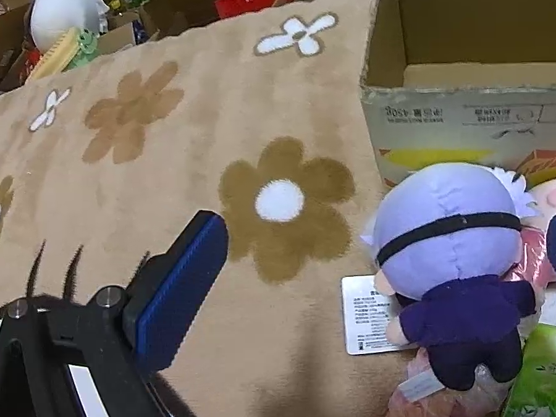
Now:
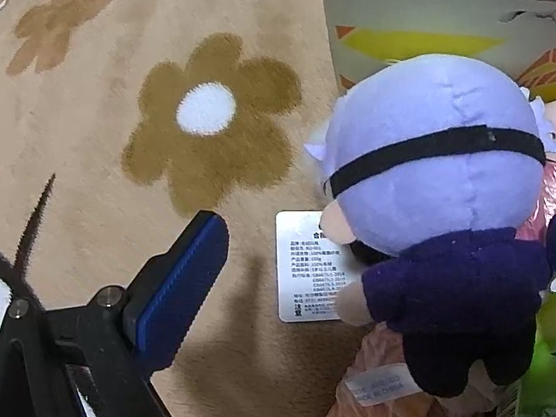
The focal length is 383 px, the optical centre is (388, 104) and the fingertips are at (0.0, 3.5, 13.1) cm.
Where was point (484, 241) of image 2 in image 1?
[469, 284]
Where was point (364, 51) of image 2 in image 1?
[399, 163]
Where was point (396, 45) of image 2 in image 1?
[420, 159]
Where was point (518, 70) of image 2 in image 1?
[513, 165]
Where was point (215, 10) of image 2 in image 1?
[275, 114]
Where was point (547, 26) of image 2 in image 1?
[527, 137]
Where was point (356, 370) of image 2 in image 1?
[402, 383]
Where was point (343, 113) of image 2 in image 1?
[382, 211]
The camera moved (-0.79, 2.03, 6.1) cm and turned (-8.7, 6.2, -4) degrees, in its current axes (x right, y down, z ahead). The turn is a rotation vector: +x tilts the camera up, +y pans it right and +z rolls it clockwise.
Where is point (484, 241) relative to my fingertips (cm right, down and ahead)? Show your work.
Same point in image 1: (469, 284)
Lens distortion: too large to triangulate
Estimated depth ≈ 9.1 cm
Right of the camera ≈ 2.4 cm
Down from the camera ≈ 3.5 cm
From the fingertips = (right, down, depth) - fingertips = (2.4, 3.5, 9.1) - (0.0, 3.5, 13.1) = (2.4, 0.0, -4.0) cm
Would the fingertips close on that exact spot? maybe
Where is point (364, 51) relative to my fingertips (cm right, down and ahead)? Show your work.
Same point in image 1: (399, 163)
Lens distortion: small
Corrected for the turn = (399, 163) rotated by (8.7, -6.2, 4) degrees = (355, 104)
Parallax in y = 104 - 51 = 53 px
Pixels from centre = 104 - 104 = 0 px
Depth = (focal length · move down - pixels from centre · move ahead) / parallax = (383 · 2.03 - 0 · 6.1) / 53 = (777.49 - 0) / 53 = 777.49 / 53 = 14.7 cm
Right of the camera = (x - centre x) · depth / focal length = (364 - 388) · 14.7 / 383 = -0.9 cm
Down from the camera = (y - centre y) · depth / focal length = (51 - 104) · 14.7 / 383 = -2.0 cm
From the fingertips = (right, down, depth) - fingertips = (-0.9, -2.0, 14.7) - (0.0, 3.5, 13.1) = (-0.9, -5.5, 1.6) cm
Would the fingertips close on that exact spot? no
